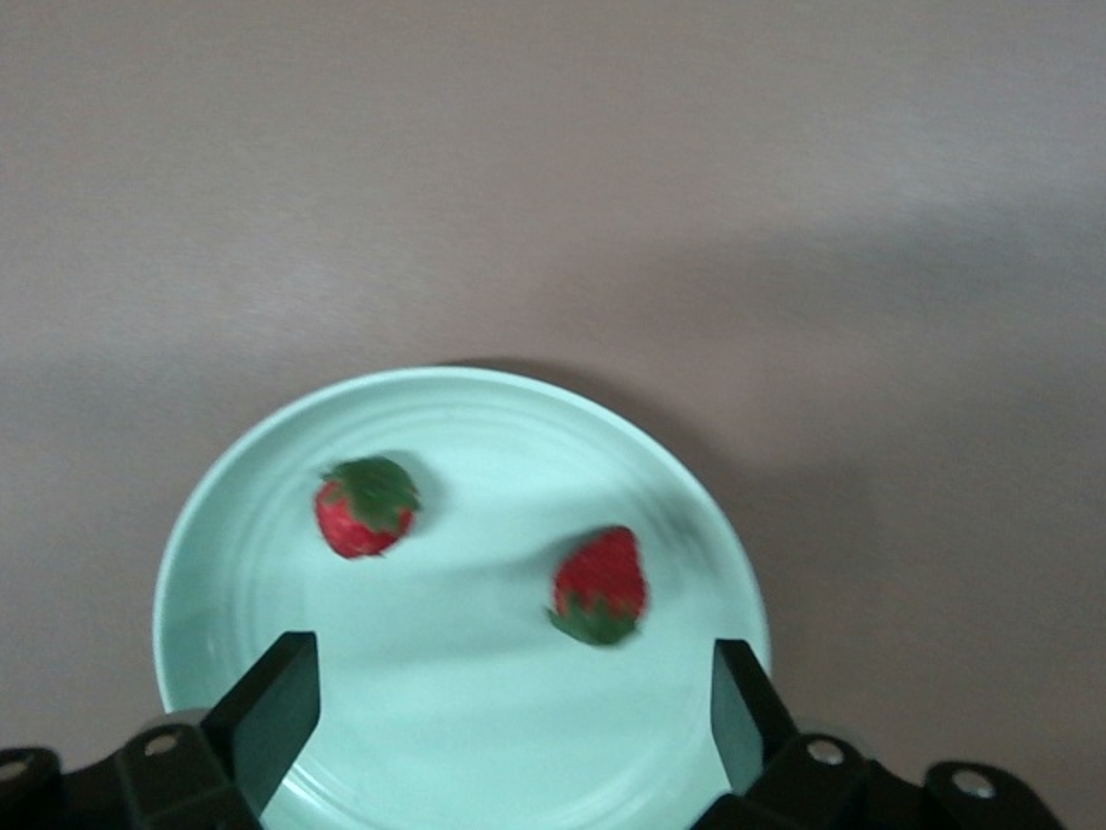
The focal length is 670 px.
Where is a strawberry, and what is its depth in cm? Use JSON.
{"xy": [600, 592], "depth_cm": 20.3}
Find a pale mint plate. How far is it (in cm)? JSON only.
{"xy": [470, 718], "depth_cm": 24.3}
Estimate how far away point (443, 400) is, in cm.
21.1
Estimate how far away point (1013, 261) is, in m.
0.207
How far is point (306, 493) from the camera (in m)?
0.227
